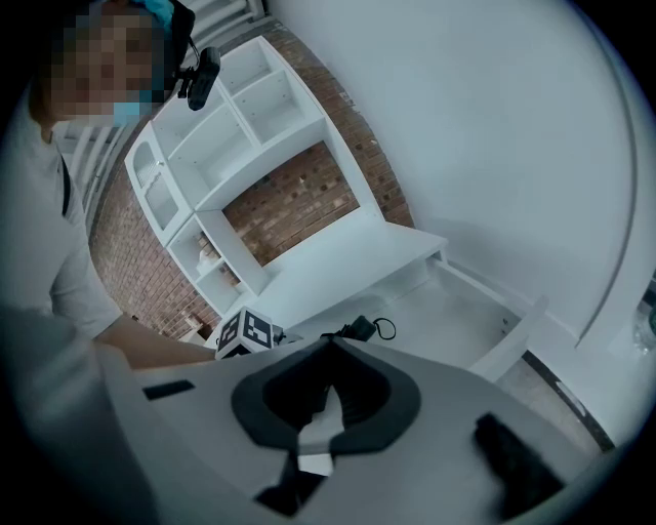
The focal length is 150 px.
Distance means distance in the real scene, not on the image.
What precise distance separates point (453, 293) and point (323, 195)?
32.70 inches

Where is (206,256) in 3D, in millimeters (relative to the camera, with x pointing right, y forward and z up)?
(-639, 678, 5)

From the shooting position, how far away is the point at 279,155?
63.5cm

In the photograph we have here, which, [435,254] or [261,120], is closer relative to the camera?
[435,254]

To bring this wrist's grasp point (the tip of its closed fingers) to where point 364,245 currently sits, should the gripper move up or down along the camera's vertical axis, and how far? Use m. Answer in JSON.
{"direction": "up", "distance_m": 0.098}

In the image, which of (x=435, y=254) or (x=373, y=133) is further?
(x=373, y=133)

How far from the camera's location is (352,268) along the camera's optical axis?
0.464m

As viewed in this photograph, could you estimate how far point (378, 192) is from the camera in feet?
3.049

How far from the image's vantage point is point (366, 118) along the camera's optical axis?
0.743 m

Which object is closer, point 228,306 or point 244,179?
point 244,179

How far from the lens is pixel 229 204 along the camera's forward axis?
85.6 centimetres

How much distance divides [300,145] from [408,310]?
0.833m

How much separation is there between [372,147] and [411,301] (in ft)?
3.063

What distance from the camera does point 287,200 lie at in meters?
0.893

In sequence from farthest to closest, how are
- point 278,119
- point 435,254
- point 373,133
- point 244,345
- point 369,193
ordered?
1. point 373,133
2. point 278,119
3. point 369,193
4. point 435,254
5. point 244,345

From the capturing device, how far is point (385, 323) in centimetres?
37.5

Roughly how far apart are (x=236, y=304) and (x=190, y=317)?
710 millimetres

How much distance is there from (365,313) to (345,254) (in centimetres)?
23.2

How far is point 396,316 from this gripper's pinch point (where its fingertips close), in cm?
34.1

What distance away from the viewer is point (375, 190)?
3.032ft

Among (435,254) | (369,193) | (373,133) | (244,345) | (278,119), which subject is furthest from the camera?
(373,133)

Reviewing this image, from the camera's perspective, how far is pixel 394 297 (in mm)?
418

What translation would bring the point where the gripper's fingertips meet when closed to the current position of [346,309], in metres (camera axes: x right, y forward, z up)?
(0.055, 0.304, -0.089)

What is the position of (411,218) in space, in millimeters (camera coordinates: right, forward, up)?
(585, 1004, 278)

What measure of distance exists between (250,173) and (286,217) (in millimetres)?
345

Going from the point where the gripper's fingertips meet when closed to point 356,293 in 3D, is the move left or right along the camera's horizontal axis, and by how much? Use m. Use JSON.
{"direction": "right", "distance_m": 0.067}

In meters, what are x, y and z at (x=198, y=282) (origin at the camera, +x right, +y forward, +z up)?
(-0.715, 0.687, -0.135)
